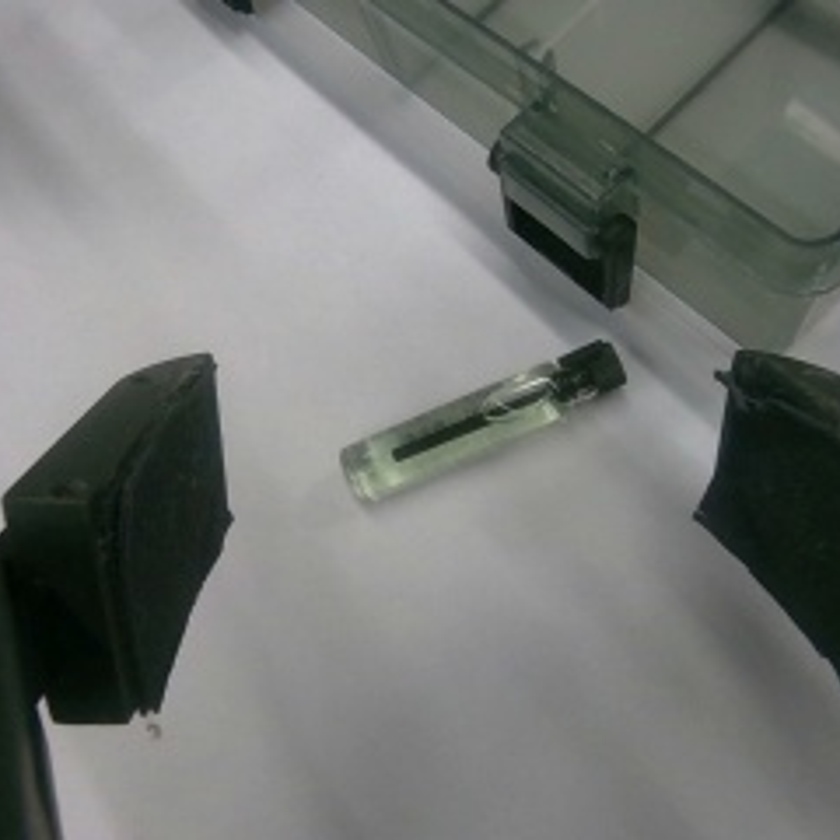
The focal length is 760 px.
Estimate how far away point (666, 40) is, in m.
0.149
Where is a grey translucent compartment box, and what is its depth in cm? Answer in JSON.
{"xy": [722, 134], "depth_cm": 14.1}
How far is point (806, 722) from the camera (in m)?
0.111
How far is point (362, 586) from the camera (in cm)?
13.6
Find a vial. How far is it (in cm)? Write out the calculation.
Location: (407, 453)
Edges: (347, 479), (617, 364)
Span in the image = sqrt((617 - 347)^2 + (479 - 364)^2) = 293 px
Real span ≈ 5.2 cm
Distance = focal length * real span / span in the image = 760 * 5.2 / 293 = 13.5 cm
